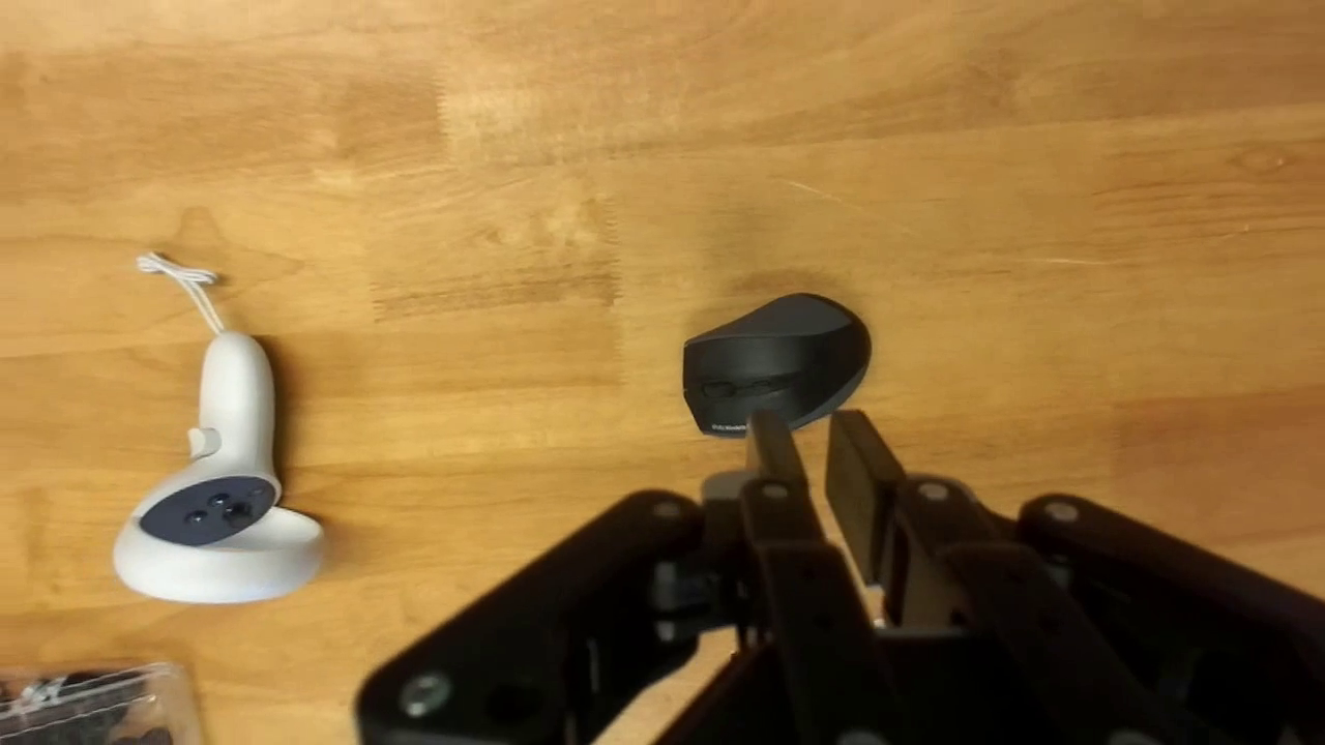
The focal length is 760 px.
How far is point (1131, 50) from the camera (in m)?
0.390
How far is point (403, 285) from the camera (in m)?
0.415
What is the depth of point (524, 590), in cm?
10.1
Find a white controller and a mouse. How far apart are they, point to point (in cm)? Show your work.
White controller: at (237, 392), depth ≈ 40.2 cm
Mouse: at (765, 365), depth ≈ 39.2 cm
Offset in the image plane ≈ 27.8 cm
Depth offset = 40.2 − 39.2 = 1.0 cm
Total distance = √(offset in the image plane² + depth offset²) = √(27.8² + 1.0²) = 27.8 cm
